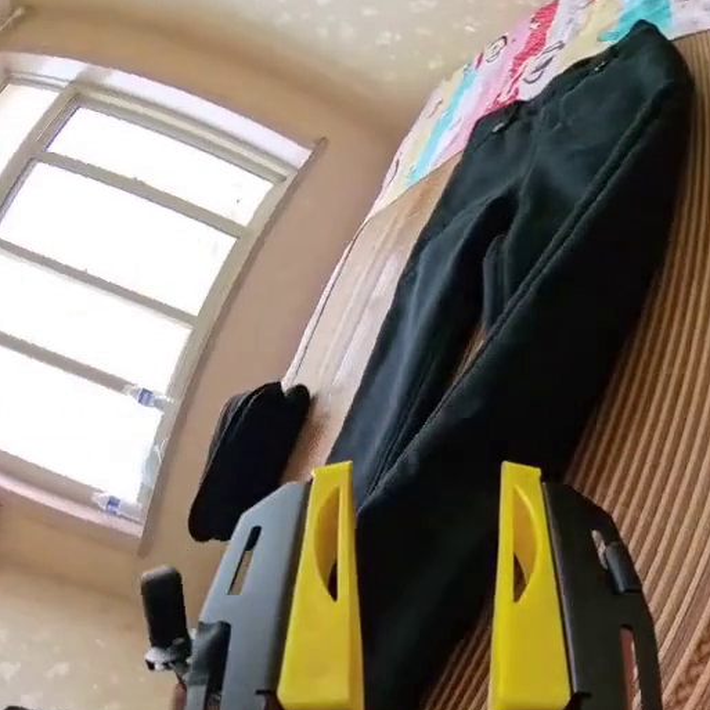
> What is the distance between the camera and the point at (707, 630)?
about 0.09 metres
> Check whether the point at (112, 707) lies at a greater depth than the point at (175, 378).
no
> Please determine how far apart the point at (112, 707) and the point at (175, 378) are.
about 1.22 metres
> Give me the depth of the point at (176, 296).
about 1.63 metres
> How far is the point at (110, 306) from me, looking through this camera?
about 1.54 metres
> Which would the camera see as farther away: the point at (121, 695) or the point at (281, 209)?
the point at (281, 209)
